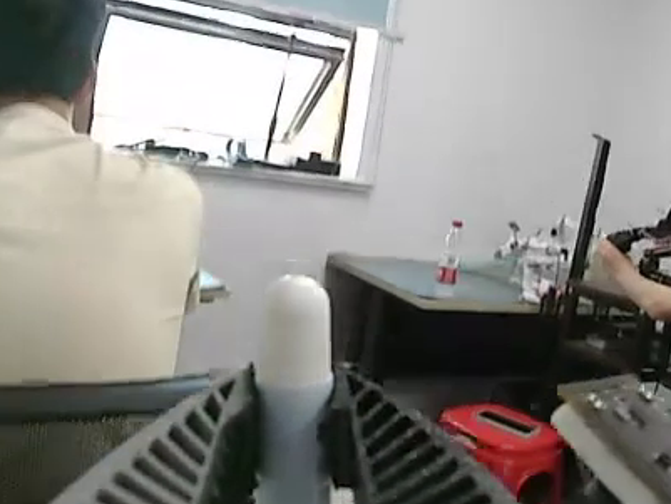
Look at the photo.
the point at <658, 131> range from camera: 310 cm
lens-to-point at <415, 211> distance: 270 cm
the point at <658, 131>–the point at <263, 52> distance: 170 cm
